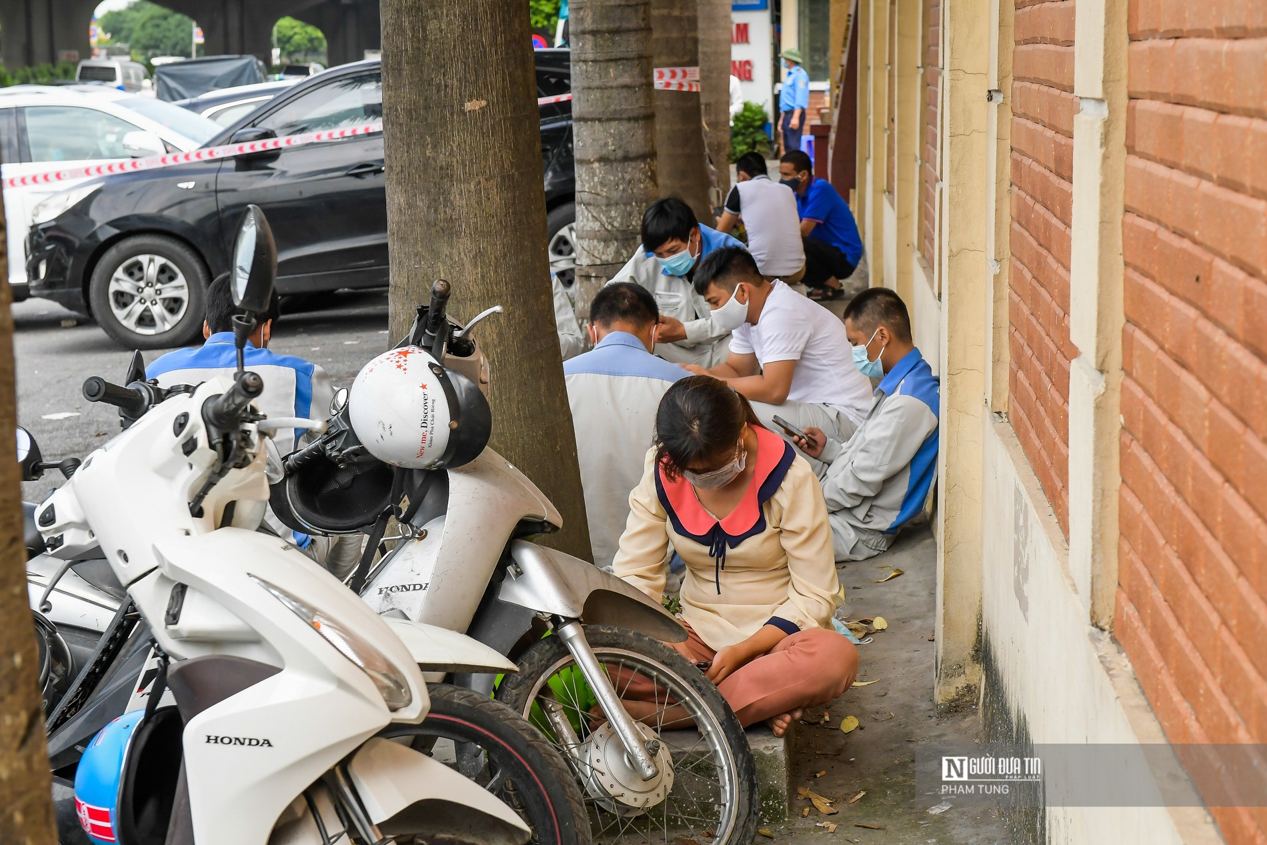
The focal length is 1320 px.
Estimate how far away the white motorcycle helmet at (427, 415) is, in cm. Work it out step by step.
Edge pixels: (347, 407), (489, 408)
True span ≈ 32.5 cm
Span in pixels = √((489 - 347)² + (408 - 407)²) = 142 px
Depth = focal length × true span / span in pixels = 1320 × 32.5 / 142 = 302.1 cm
